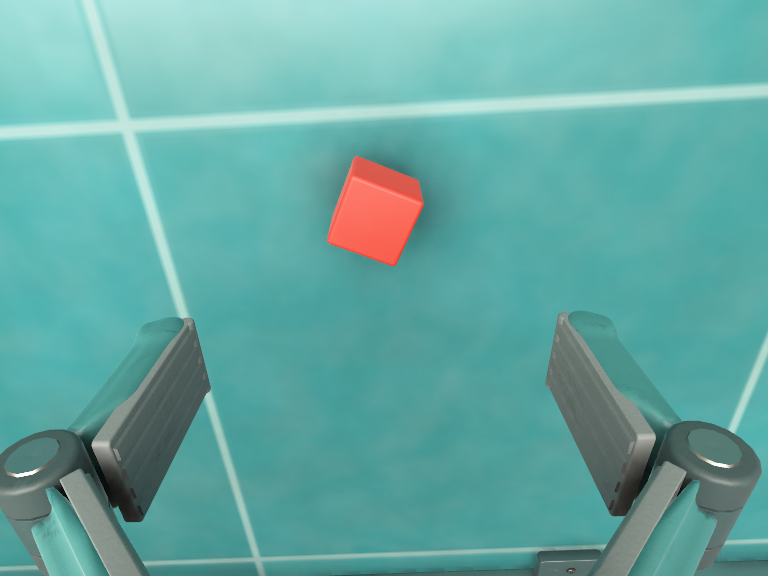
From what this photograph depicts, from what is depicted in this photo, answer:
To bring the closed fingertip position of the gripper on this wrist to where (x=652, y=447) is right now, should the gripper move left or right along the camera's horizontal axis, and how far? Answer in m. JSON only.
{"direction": "right", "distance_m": 0.053}

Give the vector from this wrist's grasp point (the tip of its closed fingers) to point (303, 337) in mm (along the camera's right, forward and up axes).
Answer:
(-54, 199, -17)

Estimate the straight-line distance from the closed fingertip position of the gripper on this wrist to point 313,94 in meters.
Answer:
0.17

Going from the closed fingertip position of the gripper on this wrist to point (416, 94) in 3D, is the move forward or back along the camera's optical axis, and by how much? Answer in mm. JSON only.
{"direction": "forward", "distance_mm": 122}

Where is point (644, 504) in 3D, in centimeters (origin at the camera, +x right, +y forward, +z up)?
(4.2, 7.8, -3.5)

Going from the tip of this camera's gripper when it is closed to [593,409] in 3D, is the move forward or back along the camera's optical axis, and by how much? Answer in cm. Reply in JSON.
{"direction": "back", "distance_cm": 2.8}

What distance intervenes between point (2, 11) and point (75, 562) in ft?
0.91

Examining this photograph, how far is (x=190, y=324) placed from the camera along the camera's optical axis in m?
0.13

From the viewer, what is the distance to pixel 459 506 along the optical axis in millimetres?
424

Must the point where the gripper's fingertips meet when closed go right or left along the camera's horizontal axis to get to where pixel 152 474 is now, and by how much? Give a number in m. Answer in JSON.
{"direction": "left", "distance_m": 0.049}

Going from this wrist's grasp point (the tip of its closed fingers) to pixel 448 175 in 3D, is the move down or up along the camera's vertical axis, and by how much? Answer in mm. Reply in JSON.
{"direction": "up", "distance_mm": 82}

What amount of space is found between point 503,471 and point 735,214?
25.2 cm

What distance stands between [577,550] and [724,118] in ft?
1.27

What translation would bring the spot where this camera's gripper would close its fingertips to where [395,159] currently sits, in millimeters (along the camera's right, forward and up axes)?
(9, 139, 90)

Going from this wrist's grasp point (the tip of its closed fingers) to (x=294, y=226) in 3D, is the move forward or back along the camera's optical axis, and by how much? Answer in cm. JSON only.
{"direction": "forward", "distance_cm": 15.9}

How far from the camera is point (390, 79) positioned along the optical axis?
25.4cm

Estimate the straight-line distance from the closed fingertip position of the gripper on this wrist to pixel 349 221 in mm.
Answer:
96

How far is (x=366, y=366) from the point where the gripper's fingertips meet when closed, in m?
0.22

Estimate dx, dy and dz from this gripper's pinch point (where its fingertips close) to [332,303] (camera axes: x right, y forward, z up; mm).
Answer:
(-32, 186, 7)

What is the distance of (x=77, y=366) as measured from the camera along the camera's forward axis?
346mm
